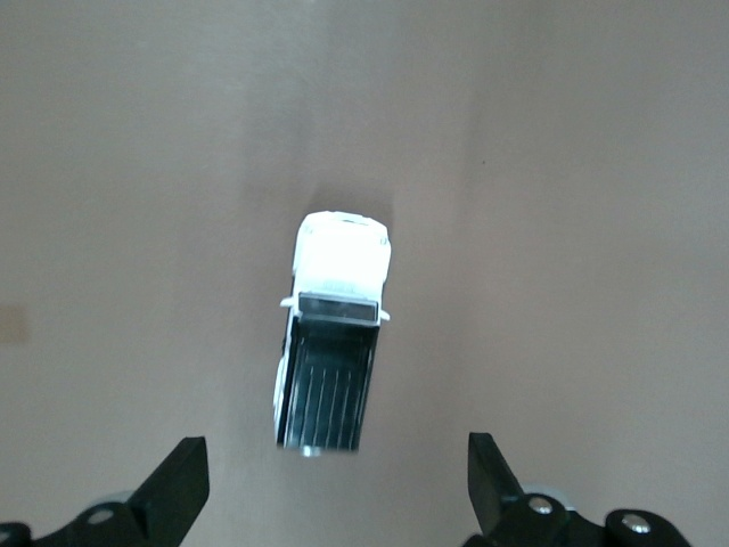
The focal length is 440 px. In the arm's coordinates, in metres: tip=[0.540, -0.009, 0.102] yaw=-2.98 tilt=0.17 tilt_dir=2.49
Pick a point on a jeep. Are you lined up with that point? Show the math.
Jeep: pixel (330, 349)
Spot straight below the gripper: (333, 374)
Error right in the picture: about -0.001 m
Error up in the picture: about 0.014 m
Picture right, in the arm's axes = (cos(yaw), sin(yaw)) = (cos(-2.98), sin(-2.98)) = (-0.987, -0.161)
Picture up, in the arm's axes = (-sin(yaw), cos(yaw)) = (0.161, -0.987)
Move = error right * picture right + error up * picture up = -0.001 * (-0.987, -0.161) + 0.014 * (0.161, -0.987) = (0.003, -0.014) m
New position = tip + move = (0.540, -0.009) + (0.003, -0.014) = (0.543, -0.023) m
Length of the move = sqrt(0.003^2 + (-0.014)^2) = 0.014 m
Lined up (within 0.02 m)? 0.014 < 0.02, so yes
